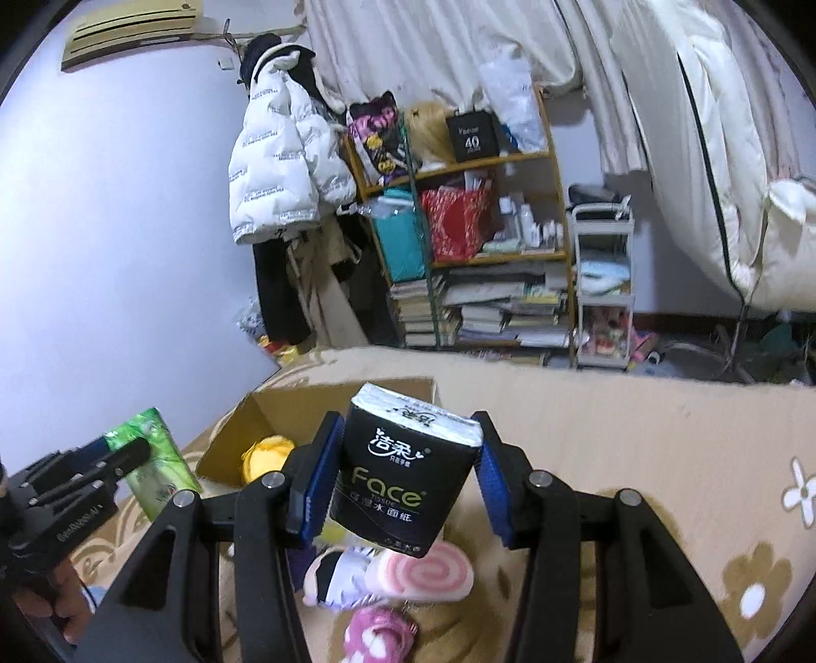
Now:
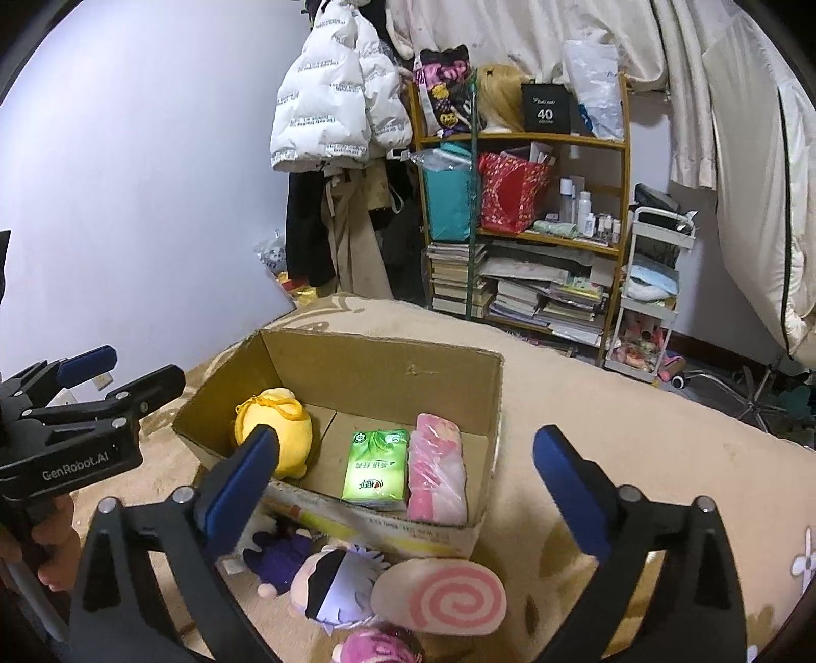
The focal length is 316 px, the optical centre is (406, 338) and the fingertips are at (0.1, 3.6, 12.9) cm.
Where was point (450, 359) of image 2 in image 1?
[401, 389]
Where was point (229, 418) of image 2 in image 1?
[237, 464]
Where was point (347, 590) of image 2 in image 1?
[346, 577]
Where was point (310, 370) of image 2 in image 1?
[296, 417]
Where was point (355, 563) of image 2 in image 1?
[350, 558]
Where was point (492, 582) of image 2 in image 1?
[456, 555]
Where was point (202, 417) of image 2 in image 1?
[216, 466]
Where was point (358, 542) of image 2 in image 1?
[353, 543]
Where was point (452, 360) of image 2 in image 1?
[402, 390]
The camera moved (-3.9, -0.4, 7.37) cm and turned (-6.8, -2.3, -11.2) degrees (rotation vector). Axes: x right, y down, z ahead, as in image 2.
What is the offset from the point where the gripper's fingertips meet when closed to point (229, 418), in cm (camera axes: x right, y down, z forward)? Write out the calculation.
Same point in image 1: (237, 464)
Lens distortion: too large to triangulate
Depth ≈ 26.5 cm
Right of the camera ≈ -17.3 cm
Down from the camera ≈ 7.8 cm
From the fingertips = (right, down, depth) - fingertips = (-17.3, 7.8, 26.5) - (0.1, 3.6, 12.9) = (-17.4, 4.2, 13.6) cm
Would closing now pinch that exact spot? no
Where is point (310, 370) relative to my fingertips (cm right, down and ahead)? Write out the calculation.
Same point in image 1: (296, 417)
Lens distortion: too large to triangulate
Depth ≈ 31.7 cm
Right of the camera ≈ -10.1 cm
Down from the camera ≈ 3.3 cm
From the fingertips = (right, down, depth) - fingertips = (-10.1, 3.3, 31.7) - (0.1, 3.6, 12.9) = (-10.2, -0.3, 18.8) cm
Would closing now pinch that exact spot? no
